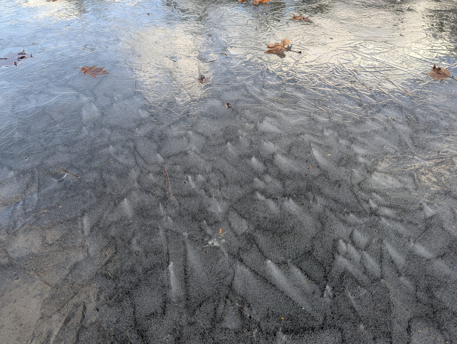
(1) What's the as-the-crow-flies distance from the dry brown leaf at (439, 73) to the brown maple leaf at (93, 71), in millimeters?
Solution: Just about 1478 millimetres.
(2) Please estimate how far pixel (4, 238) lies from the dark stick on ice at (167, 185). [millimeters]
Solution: That's roughly 442 millimetres.
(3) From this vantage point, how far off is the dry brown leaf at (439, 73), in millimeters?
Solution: It's about 1230 millimetres away.
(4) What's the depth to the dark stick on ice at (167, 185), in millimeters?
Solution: That's 884 millimetres.
